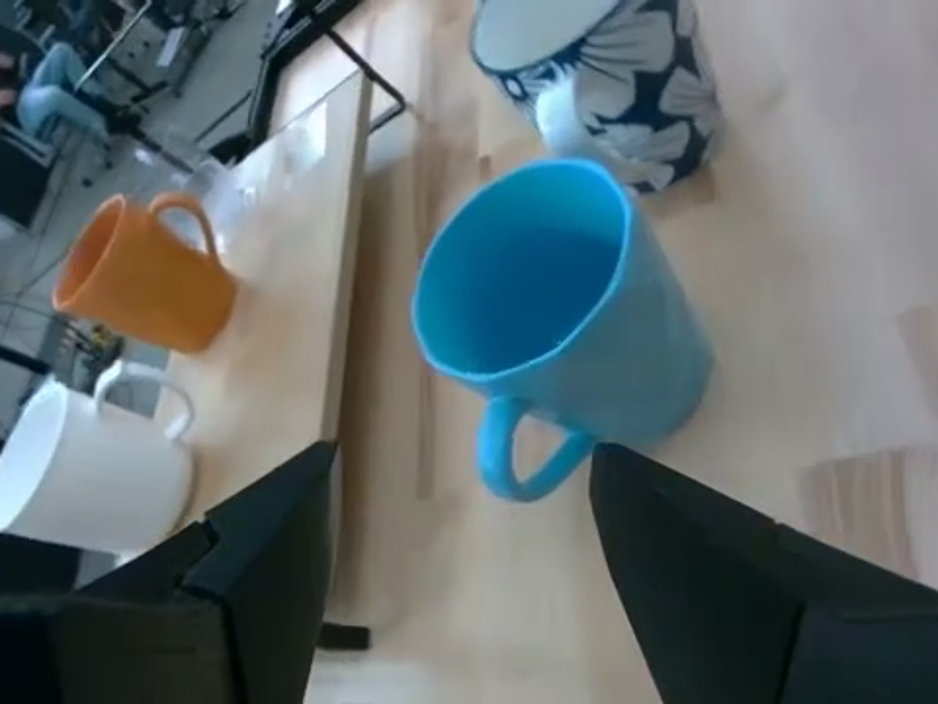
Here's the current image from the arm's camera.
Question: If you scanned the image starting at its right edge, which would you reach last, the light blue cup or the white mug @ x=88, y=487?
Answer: the white mug

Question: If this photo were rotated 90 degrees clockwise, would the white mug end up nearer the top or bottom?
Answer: top

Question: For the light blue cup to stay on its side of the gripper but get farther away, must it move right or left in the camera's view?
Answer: right

